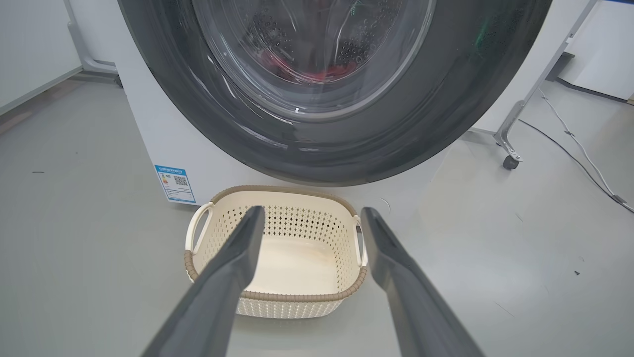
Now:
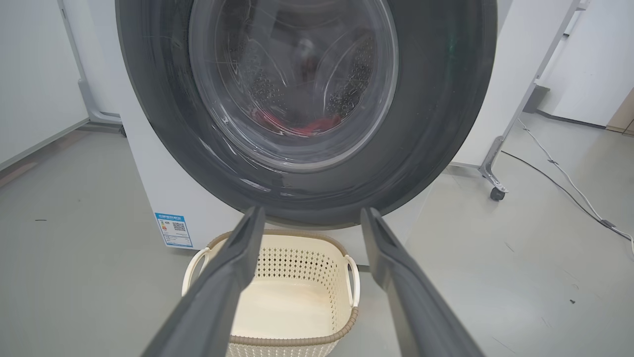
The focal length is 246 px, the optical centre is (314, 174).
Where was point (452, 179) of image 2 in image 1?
[465, 145]
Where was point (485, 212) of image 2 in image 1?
[496, 180]
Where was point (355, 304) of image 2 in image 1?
[364, 264]
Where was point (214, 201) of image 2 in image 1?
[217, 154]
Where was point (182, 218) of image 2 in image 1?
[184, 171]
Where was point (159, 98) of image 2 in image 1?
[151, 30]
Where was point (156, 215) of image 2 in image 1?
[156, 167]
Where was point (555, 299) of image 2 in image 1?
[560, 269]
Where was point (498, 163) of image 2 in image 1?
[514, 131]
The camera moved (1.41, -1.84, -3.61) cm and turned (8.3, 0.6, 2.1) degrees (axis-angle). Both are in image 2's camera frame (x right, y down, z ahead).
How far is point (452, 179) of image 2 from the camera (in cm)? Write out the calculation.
Same point in image 1: (465, 145)
Lens distortion: small
Corrected for the turn = (465, 145) rotated by (-8.3, -0.6, -2.1) degrees = (460, 175)
Shift in x = 460 - 452 = 8 px, too small to triangulate
Estimated depth ≈ 108.1 cm
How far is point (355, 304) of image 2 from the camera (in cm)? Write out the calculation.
Same point in image 1: (364, 264)
Lens distortion: small
Corrected for the turn = (364, 264) rotated by (-8.3, -0.6, -2.1) degrees = (369, 305)
Shift in x = 369 - 355 = 14 px
Pixels from centre = 369 - 314 = 55 px
Depth = (focal length · move right - pixels from centre · move ahead) / shift = (246 · 1.41 - 55 · (-3.61)) / 14 = (346.86 - (-198.55)) / 14 = 545.41 / 14 = 39.0 cm
